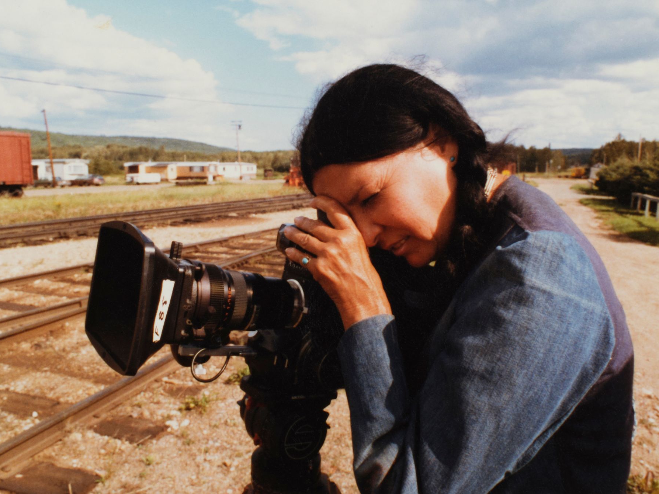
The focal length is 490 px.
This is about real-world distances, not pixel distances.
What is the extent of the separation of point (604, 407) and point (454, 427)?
39cm

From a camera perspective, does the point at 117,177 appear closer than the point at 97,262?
No

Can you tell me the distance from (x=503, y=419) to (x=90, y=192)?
3484 cm

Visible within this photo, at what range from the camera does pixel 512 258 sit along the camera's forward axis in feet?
3.32

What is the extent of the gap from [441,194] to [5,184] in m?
28.8

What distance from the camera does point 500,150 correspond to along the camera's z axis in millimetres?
1564

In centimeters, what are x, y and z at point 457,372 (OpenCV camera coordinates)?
(26, 26, 100)

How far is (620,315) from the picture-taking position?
1152mm

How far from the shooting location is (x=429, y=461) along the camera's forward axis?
40.3 inches

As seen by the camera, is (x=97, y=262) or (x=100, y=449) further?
(x=100, y=449)

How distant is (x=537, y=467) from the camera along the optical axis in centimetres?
111

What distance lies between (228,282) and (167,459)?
2.07 meters

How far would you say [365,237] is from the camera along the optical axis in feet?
4.51

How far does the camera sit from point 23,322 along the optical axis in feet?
17.1

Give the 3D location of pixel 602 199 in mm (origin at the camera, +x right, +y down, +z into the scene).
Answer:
(16559, -2879, 29889)

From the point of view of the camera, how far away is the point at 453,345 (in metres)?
1.04

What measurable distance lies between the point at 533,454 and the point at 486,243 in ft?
1.66

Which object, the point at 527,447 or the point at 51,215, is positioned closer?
the point at 527,447

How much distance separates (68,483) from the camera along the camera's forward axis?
2720mm

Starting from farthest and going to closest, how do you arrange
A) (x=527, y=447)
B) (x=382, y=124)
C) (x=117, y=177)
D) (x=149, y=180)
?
(x=117, y=177) > (x=149, y=180) > (x=382, y=124) > (x=527, y=447)

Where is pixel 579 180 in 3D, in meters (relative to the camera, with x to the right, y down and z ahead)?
(34.27, -9.17, 67.36)

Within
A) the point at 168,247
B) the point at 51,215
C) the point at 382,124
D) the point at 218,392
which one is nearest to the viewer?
the point at 382,124

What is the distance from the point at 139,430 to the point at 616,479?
2942 mm
